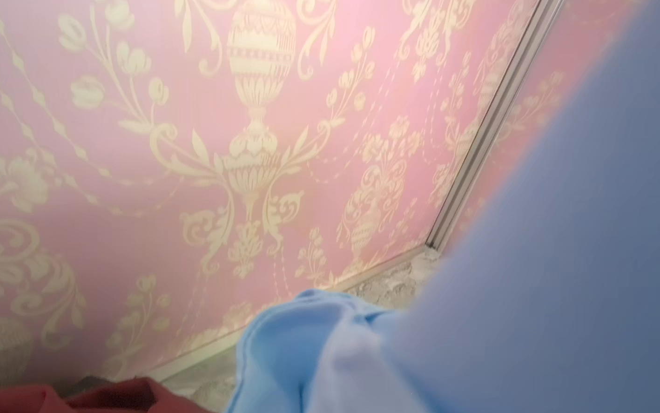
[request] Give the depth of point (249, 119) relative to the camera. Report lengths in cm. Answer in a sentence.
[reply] The distance between the lens and point (249, 119) is 34.9 cm.
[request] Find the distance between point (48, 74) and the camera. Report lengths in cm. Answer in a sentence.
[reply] The depth of point (48, 74) is 21.9 cm.
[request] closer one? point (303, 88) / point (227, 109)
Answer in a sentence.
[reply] Measured from the camera, the closer of point (303, 88) and point (227, 109) is point (227, 109).
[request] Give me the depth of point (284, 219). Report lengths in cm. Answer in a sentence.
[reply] Point (284, 219) appears at a camera distance of 46.3 cm.
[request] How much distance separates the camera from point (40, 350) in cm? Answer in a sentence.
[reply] The camera sees point (40, 350) at a depth of 30.2 cm.
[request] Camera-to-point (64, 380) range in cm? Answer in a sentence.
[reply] From the viewpoint of this photo, point (64, 380) is 33.5 cm away.
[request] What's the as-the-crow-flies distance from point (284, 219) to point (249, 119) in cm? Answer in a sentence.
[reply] The straight-line distance between point (284, 219) and point (249, 119) is 16.0 cm.
